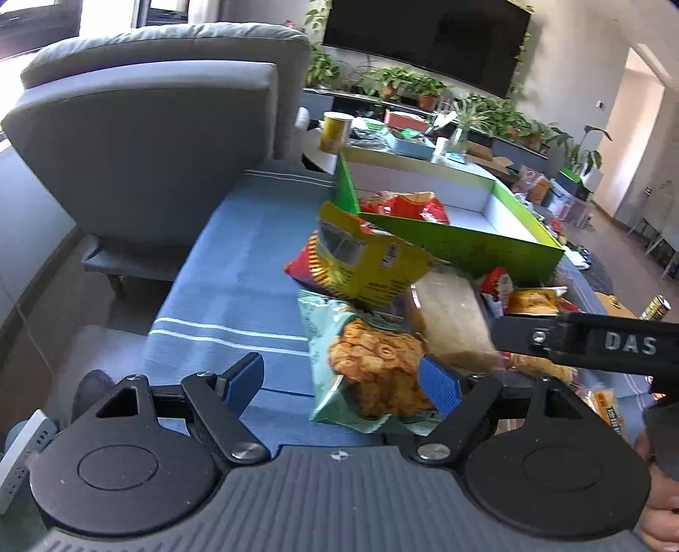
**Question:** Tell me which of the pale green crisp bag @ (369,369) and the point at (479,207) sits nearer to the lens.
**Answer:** The pale green crisp bag @ (369,369) is in front.

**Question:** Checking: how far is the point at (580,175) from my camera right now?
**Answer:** The point at (580,175) sits about 203.9 cm away.

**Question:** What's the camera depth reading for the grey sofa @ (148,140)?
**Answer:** About 35.8 cm.

